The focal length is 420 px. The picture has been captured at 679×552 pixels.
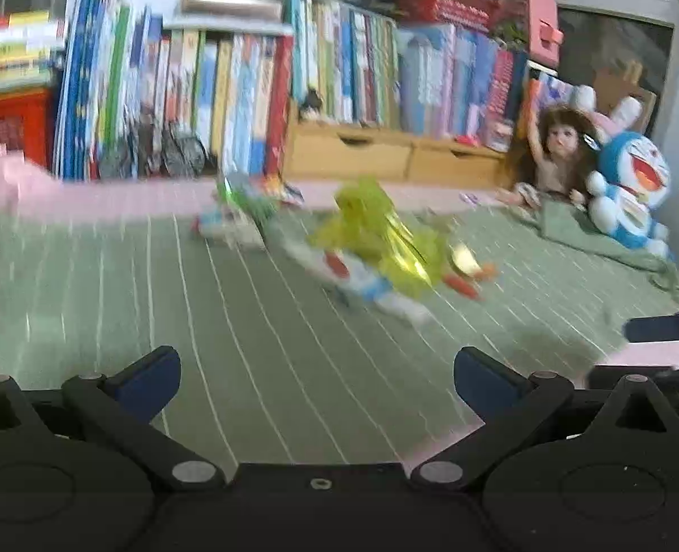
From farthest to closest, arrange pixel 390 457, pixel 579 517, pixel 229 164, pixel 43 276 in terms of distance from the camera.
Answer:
pixel 229 164 → pixel 43 276 → pixel 390 457 → pixel 579 517

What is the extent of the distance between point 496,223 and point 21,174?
71.3 centimetres

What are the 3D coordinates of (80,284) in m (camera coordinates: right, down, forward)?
(-0.214, 0.010, 0.307)

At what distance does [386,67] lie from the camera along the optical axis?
2.370 feet

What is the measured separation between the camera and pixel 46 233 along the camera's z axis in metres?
0.358

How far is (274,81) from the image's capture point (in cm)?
61.4

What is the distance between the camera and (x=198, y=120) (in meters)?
0.610

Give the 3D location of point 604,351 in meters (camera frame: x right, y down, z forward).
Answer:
(0.272, 0.081, 0.372)

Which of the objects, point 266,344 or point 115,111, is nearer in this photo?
point 266,344

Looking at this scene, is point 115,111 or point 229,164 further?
point 229,164

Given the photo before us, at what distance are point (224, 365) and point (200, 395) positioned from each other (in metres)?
0.033

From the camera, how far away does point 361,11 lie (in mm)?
649

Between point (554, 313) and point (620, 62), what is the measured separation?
766 mm

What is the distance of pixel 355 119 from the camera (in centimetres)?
74.9

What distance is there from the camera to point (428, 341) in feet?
1.134

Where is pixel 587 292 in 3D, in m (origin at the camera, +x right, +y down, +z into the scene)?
(0.325, 0.025, 0.490)

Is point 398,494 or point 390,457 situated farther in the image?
point 390,457

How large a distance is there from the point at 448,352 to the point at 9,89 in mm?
597

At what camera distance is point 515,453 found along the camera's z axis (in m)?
0.066

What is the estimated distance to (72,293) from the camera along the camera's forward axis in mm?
293

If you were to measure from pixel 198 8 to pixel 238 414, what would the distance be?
57.6 centimetres

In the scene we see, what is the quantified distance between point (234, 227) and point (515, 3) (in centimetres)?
84.4

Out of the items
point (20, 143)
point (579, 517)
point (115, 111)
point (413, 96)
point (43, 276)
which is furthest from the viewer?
point (413, 96)
